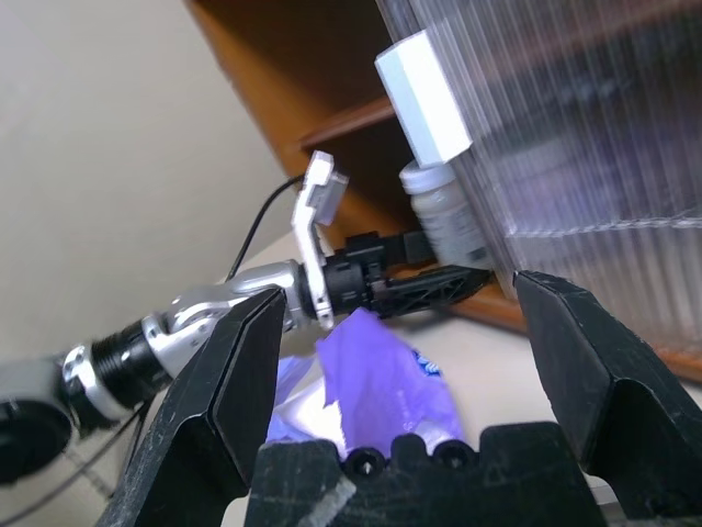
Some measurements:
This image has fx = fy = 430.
is the surface at (567, 339) behind the surface at (321, 212) depth-wise
(yes/no)
no
is the surface at (664, 209) behind the surface at (257, 376) depth-wise
(yes/no)
yes
is the surface at (593, 345) behind the surface at (535, 193) depth-wise
(yes/no)
no
Along the viewing direction, how far away is the surface at (486, 136)?
19.7 cm
